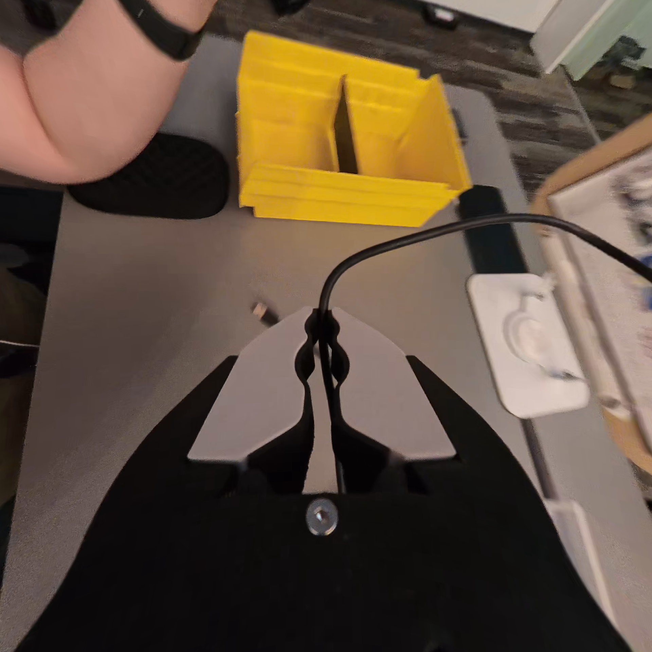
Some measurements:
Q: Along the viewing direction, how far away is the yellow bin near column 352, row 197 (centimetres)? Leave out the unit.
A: 35.9
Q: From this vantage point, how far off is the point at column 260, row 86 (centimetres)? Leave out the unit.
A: 39.7
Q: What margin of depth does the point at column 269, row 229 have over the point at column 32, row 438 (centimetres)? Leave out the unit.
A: 12.9
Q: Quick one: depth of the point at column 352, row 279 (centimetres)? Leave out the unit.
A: 39.6
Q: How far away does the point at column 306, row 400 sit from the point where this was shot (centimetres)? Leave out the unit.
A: 7.9
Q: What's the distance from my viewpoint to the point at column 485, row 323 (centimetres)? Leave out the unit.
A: 42.5
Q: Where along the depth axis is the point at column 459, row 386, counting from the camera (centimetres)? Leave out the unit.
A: 38.7
